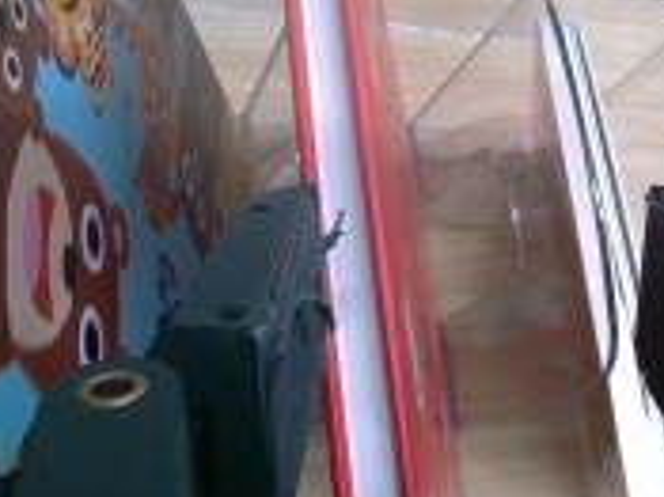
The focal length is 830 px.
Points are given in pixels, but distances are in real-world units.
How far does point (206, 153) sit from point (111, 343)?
113mm

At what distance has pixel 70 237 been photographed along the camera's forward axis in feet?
0.438

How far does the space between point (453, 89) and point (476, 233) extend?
7.0 centimetres

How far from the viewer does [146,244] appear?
17.7cm

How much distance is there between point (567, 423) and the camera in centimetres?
37.3

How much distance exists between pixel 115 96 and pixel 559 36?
0.173 meters

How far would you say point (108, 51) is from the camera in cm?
16.3

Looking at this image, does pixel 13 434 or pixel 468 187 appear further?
pixel 468 187

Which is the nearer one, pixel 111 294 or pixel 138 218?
pixel 111 294

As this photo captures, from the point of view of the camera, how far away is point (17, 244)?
0.378 feet

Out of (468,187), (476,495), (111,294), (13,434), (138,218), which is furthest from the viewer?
(468,187)

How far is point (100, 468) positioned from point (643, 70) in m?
0.337

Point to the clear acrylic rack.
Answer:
(491,184)

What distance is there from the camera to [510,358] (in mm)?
336

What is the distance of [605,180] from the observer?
267 mm

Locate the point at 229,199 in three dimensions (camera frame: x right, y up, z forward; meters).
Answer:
(-0.034, 0.017, 0.286)

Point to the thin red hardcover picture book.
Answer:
(369, 354)

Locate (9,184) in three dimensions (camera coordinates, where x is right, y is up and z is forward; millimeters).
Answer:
(-43, 9, 115)

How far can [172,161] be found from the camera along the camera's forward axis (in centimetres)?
20.8
